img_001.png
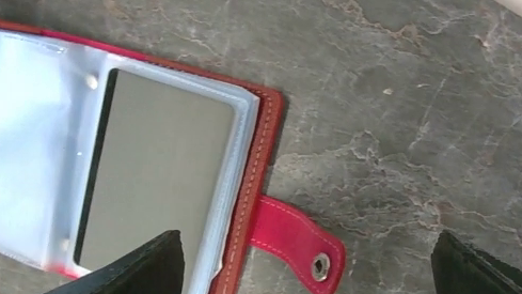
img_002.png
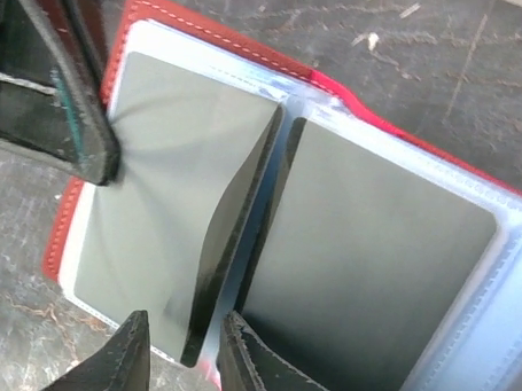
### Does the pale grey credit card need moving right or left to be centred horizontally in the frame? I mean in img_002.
Left

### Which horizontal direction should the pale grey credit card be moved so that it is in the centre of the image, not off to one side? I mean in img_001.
Right

